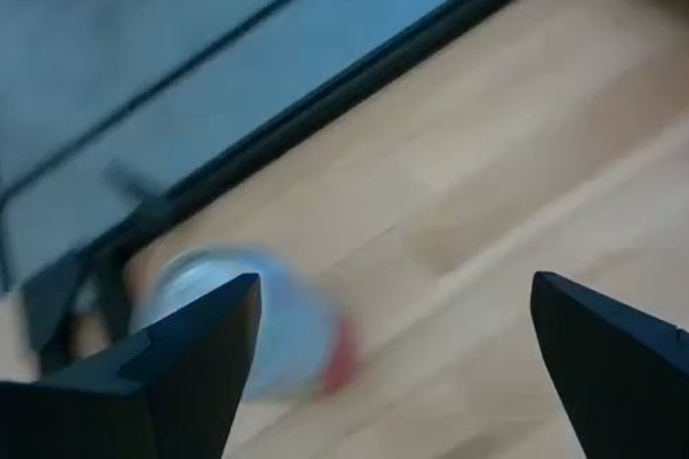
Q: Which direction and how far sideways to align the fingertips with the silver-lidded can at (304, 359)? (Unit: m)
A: Left 0.027m.
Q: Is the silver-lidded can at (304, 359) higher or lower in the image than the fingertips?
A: Lower.
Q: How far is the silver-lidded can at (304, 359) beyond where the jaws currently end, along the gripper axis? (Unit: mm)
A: Around 53mm.
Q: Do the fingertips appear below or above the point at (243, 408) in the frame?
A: Above.
